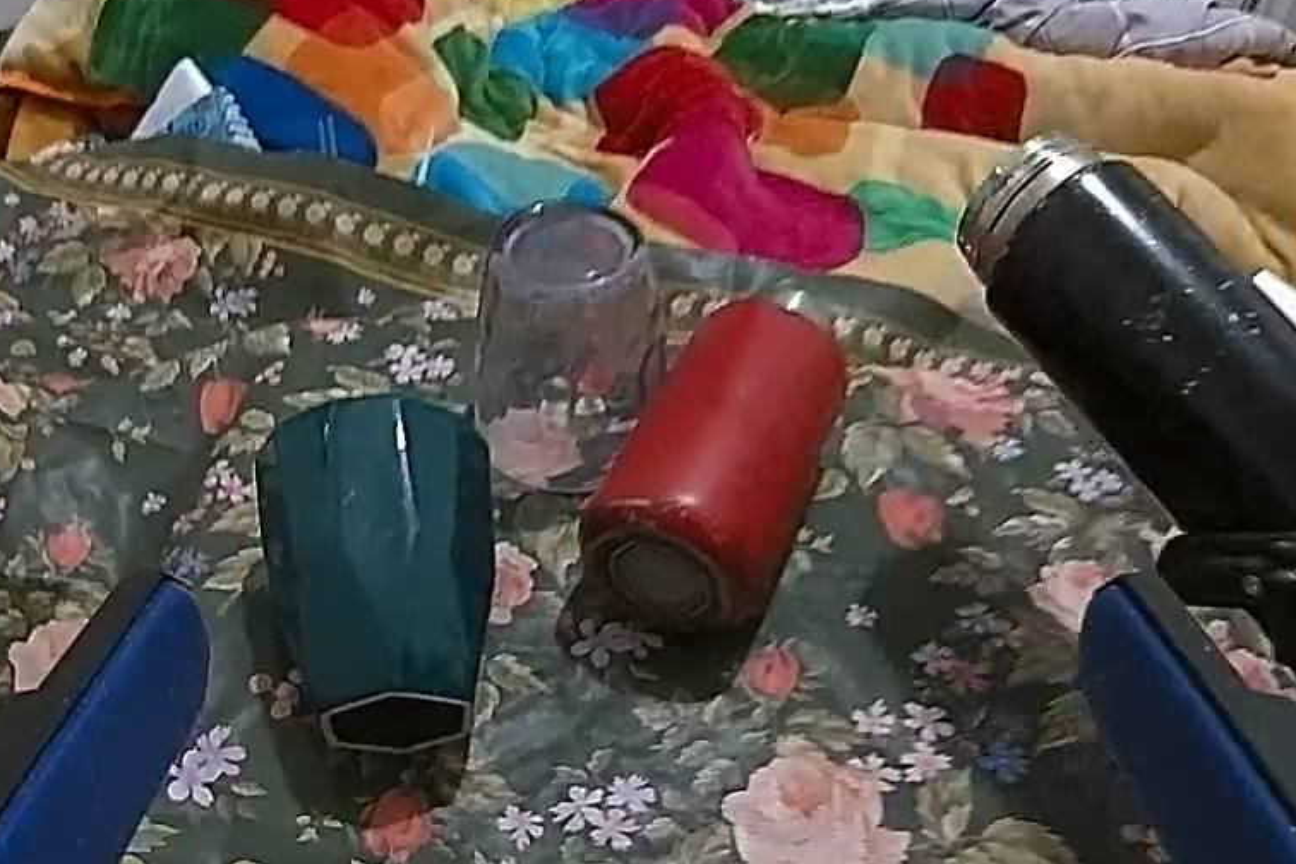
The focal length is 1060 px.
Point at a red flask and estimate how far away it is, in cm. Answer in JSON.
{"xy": [691, 522], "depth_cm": 29.6}
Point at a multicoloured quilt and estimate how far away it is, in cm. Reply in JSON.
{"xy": [482, 18], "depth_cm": 86.5}
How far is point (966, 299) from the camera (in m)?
0.62
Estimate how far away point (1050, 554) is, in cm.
36.6
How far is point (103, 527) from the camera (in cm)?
36.4
